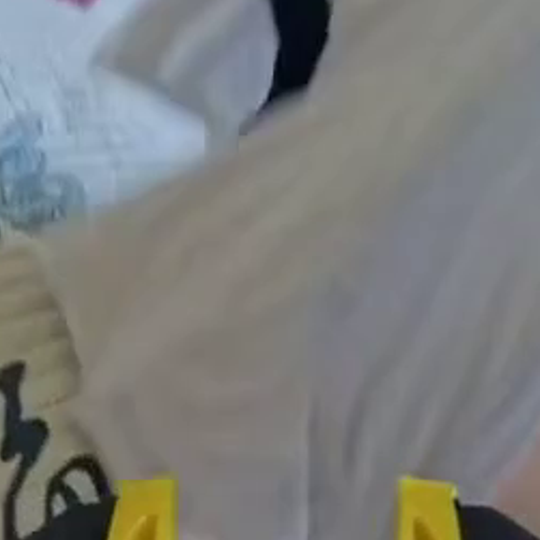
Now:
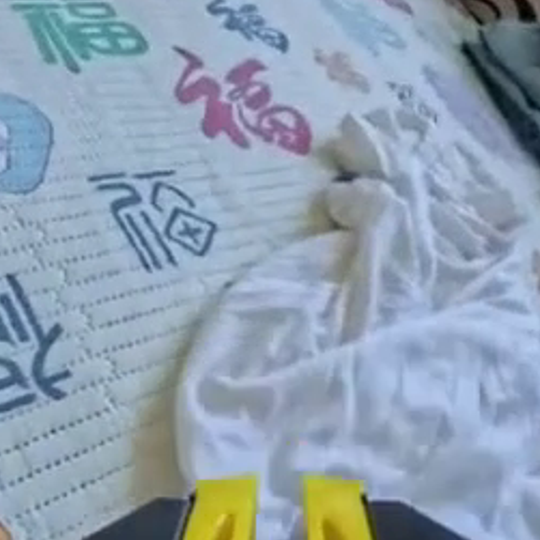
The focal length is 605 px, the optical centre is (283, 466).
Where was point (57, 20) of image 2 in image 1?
out of view
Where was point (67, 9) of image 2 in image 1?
out of view
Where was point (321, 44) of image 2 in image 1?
out of view
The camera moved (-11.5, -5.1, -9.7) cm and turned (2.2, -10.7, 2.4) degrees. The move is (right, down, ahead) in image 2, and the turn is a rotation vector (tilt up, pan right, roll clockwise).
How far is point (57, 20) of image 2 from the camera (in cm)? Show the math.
Same point in image 1: out of view, so can't triangulate
Estimated depth ≈ 41.1 cm
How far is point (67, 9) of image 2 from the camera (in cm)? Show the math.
Same point in image 1: out of view, so can't triangulate
Estimated depth ≈ 42.3 cm
